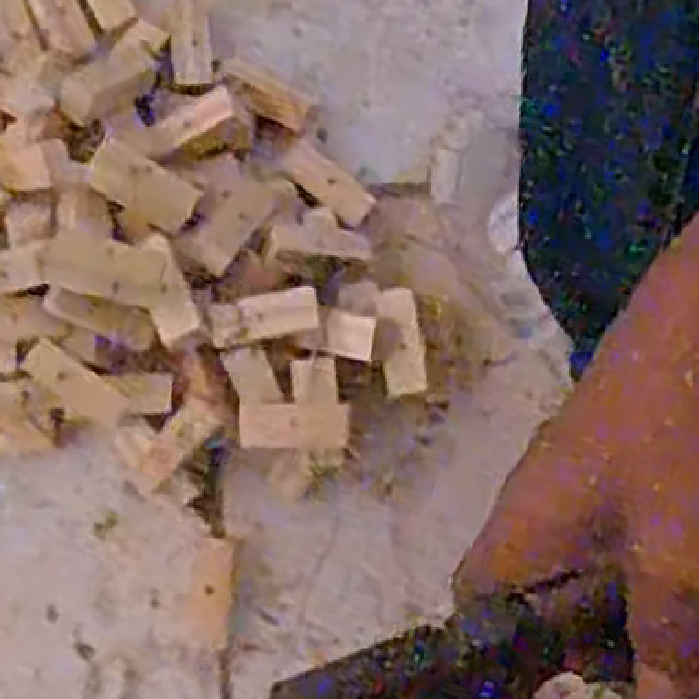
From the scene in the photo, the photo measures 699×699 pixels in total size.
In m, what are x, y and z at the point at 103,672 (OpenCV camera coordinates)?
(-0.121, 0.158, 0.601)

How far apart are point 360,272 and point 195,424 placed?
11.0 centimetres

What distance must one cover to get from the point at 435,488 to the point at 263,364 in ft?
0.36

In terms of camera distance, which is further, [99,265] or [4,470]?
[4,470]

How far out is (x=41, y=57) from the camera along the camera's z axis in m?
0.61

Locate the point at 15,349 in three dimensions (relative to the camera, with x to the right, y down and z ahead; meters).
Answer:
(-0.161, 0.000, 0.579)

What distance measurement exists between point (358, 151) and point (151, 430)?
18.0 cm

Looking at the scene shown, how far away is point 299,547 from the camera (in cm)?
60.7

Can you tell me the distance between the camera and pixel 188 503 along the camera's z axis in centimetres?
60.0

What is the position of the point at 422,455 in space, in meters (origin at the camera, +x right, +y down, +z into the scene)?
(0.037, 0.053, 0.609)

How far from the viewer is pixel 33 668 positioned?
60.2cm

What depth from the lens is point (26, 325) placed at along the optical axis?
568mm

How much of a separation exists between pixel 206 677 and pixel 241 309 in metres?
0.18

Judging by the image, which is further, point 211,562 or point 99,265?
point 211,562

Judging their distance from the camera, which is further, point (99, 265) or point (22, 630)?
point (22, 630)

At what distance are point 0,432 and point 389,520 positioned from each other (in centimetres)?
20.0

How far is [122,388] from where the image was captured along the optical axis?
581 millimetres

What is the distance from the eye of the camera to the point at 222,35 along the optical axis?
628 millimetres

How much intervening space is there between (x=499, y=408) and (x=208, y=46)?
24.1 cm

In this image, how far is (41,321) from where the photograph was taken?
1.860 ft

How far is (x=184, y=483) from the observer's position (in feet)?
1.96
